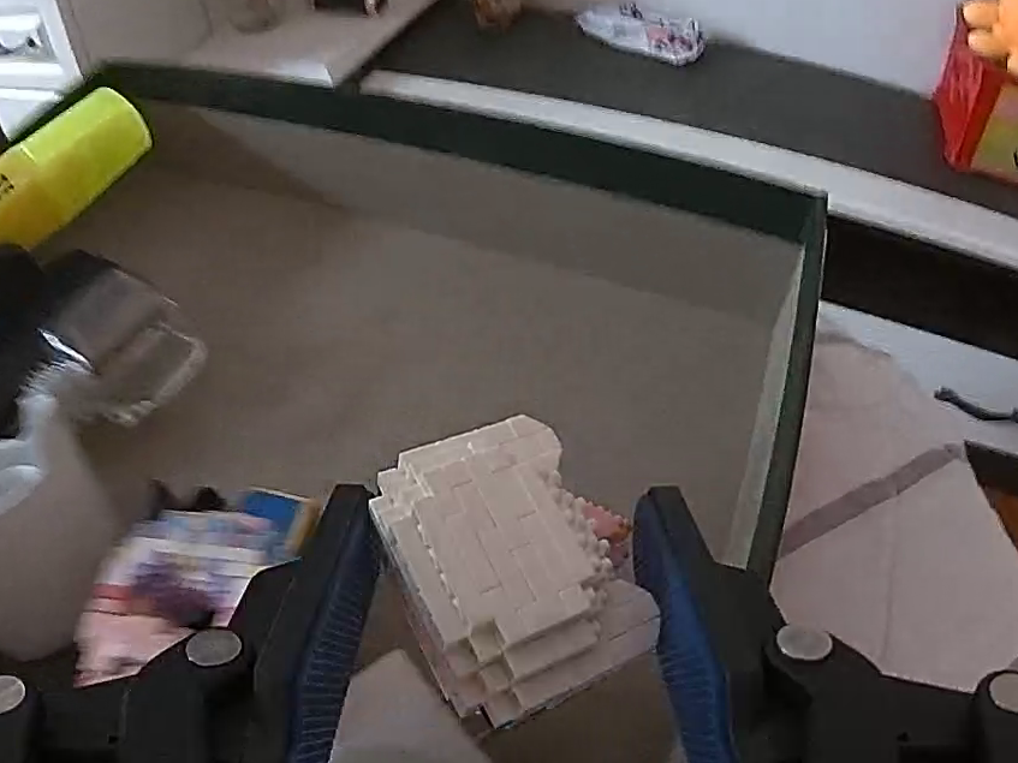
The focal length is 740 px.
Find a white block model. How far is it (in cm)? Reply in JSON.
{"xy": [518, 602], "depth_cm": 8.9}
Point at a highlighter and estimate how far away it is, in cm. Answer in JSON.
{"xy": [45, 179], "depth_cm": 14.0}
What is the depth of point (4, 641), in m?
0.135
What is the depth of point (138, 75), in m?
0.260
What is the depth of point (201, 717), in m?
0.063
